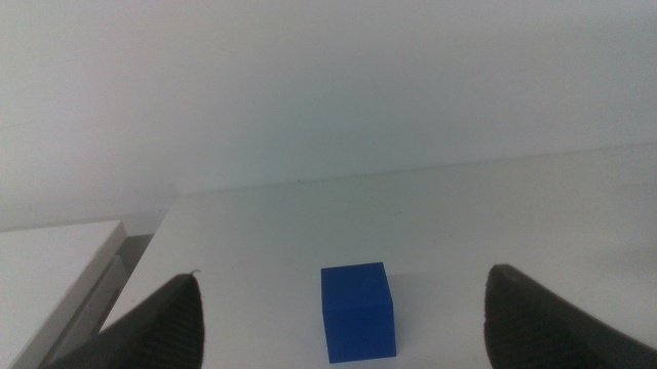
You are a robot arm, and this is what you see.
Along the approach axis only, how far from the fingertips to the blue cube seen at (356, 298)? Answer in cm. Leave out the unit.

17.2

To aim at the blue cube seen at (356, 298), where should the TCP go, across and up or down? Answer in cm. Leave out the unit. Count right and up as positive.

[1.5, -12.3]

